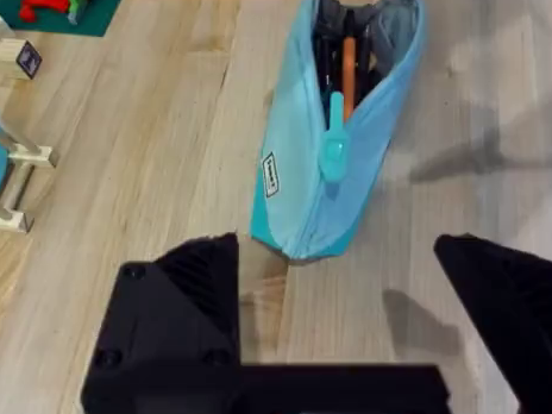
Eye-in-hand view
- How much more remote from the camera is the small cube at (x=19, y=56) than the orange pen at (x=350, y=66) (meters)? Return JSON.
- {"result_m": 0.068}
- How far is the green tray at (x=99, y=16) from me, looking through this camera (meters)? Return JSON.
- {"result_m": 0.477}
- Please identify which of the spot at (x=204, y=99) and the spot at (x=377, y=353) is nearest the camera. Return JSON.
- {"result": "spot at (x=377, y=353)"}
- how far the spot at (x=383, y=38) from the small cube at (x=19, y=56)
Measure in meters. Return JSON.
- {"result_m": 0.357}
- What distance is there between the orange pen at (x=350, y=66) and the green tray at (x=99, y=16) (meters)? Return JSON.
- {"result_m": 0.302}
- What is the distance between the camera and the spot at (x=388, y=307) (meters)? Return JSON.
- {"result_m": 0.329}
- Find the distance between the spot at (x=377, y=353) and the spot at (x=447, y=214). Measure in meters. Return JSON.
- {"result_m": 0.124}
